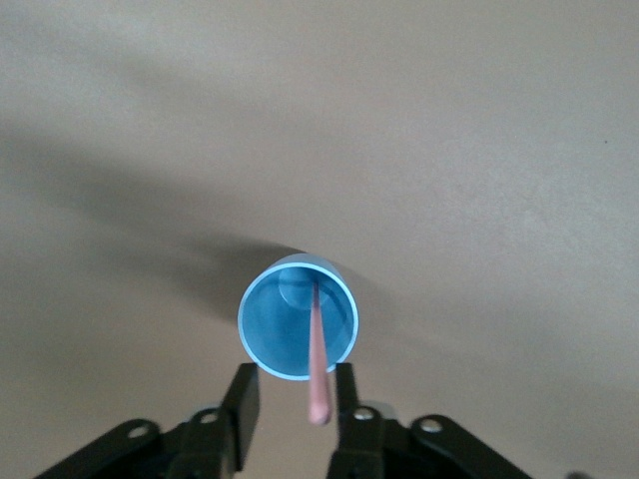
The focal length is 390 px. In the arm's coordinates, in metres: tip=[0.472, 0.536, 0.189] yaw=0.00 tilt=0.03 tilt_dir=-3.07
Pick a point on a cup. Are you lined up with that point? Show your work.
Cup: pixel (274, 316)
Going straight down, the gripper lands at: (309, 312)
Gap right in the picture ≈ -0.032 m
Gap up in the picture ≈ -0.019 m
Picture right, in the arm's axes = (cos(yaw), sin(yaw)) = (cos(0.00), sin(0.00)) = (1.000, 0.000)
Picture up, in the arm's axes = (-sin(yaw), cos(yaw)) = (0.000, 1.000)
Move = gap right · picture right + gap up · picture up = -0.032 · (1.000, 0.000) + (-0.019) · (0.000, 1.000) = (-0.032, -0.019) m
Goal = tip + move = (0.472, 0.536) + (-0.032, -0.019) = (0.440, 0.517) m
Length of the move = √((-0.032)² + (-0.019)²) = 0.037 m
Lined up (within 0.02 m)? 0.037 ≥ 0.02, so no
